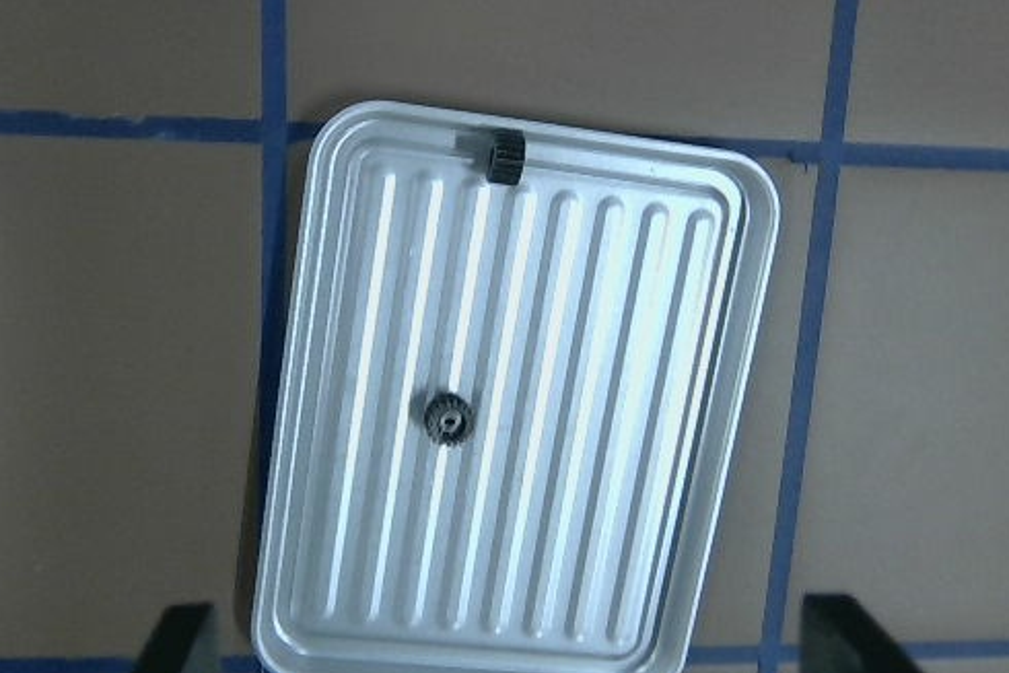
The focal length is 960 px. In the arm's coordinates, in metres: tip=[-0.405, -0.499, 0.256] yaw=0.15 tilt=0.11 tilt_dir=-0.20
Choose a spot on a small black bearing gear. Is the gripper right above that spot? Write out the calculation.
Small black bearing gear: at (449, 418)
Spot straight below the gripper: (405, 331)
Offset right in the image ≈ 0.018 m
Offset up in the image ≈ -0.039 m
Image right, in the arm's axes = (cos(yaw), sin(yaw)) = (cos(0.15), sin(0.15)) = (0.989, 0.149)
Image up, in the arm's axes = (-sin(yaw), cos(yaw)) = (-0.149, 0.989)
Move = offset right · image right + offset up · image up = 0.018 · (0.989, 0.149) + (-0.039) · (-0.149, 0.989) = (0.024, -0.036) m
Goal = tip + move = (-0.405, -0.499) + (0.024, -0.036) = (-0.381, -0.535) m
Length of the move = √(0.024² + (-0.036)²) = 0.043 m
Lined up (within 0.02 m)? 0.043 ≥ 0.02, so no
